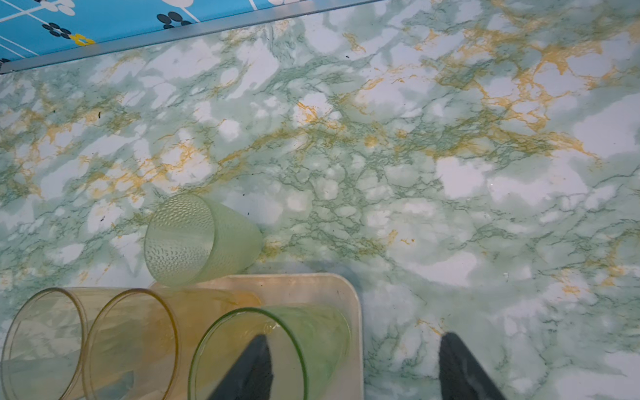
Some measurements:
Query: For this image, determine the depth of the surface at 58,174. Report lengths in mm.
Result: ~502 mm
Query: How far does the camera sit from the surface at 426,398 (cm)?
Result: ~30.7 cm
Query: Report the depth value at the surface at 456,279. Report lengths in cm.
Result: ~31.3 cm
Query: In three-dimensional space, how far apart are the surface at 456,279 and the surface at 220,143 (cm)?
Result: ~31.4 cm
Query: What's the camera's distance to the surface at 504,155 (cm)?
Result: ~31.6 cm
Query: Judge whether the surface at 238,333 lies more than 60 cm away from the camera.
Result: no
